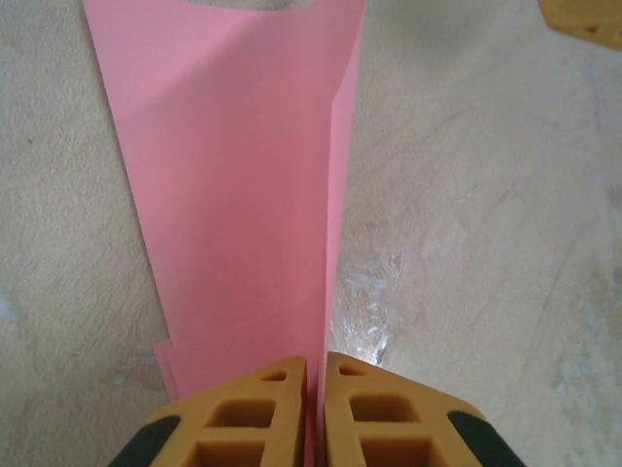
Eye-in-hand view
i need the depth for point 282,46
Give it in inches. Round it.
About 5 inches
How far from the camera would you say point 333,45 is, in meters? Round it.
About 0.15 meters
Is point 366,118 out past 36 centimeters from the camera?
No
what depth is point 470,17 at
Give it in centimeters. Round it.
About 21 centimeters
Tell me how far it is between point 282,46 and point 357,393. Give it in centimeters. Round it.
About 12 centimeters
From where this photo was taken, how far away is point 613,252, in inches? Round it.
About 8 inches
